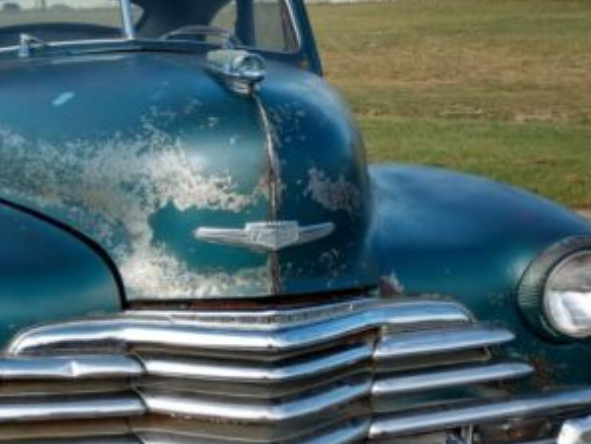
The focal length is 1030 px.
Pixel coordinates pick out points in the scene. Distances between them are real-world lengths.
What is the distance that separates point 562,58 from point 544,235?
1797 cm

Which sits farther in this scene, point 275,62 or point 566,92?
point 566,92

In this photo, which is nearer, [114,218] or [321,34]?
[114,218]

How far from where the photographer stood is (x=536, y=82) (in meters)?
16.9

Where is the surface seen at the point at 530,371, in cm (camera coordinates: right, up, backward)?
(54, -35, -244)

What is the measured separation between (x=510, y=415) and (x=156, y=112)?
1.08 meters

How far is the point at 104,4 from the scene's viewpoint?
3.41 m

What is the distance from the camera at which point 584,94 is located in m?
15.3

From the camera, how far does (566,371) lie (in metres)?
2.58

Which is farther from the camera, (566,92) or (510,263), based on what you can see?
(566,92)

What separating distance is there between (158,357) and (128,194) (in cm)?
43

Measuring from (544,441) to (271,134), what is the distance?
38.5 inches

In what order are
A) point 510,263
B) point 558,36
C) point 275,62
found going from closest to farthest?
point 510,263
point 275,62
point 558,36

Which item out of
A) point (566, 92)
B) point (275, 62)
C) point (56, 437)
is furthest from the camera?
point (566, 92)

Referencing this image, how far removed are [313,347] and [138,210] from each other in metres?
0.51

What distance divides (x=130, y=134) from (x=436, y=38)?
22006mm

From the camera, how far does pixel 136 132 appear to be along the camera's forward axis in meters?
2.41

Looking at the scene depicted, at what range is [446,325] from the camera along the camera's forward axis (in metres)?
2.38

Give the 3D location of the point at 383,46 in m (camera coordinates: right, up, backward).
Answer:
(1.84, 3.76, -22.79)

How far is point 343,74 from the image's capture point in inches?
723

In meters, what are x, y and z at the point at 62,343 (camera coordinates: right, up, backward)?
(-0.47, -0.25, -2.04)

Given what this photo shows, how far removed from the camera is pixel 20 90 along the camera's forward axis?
277 centimetres

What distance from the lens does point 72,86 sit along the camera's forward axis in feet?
8.86
